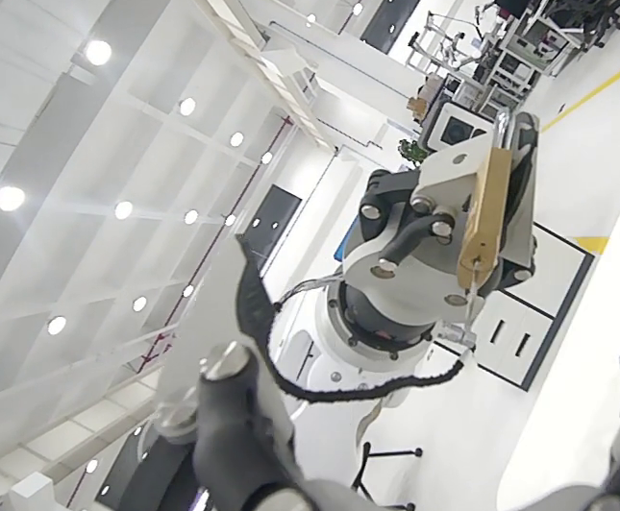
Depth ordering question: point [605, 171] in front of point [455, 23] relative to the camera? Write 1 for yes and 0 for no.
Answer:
1
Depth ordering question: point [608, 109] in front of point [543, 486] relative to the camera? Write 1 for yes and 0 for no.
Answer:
0
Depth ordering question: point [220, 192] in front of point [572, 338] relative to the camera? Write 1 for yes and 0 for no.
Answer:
0
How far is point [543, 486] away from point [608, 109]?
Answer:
3.19 meters
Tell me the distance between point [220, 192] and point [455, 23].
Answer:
4.21 meters
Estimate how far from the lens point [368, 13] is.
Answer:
6.43 meters
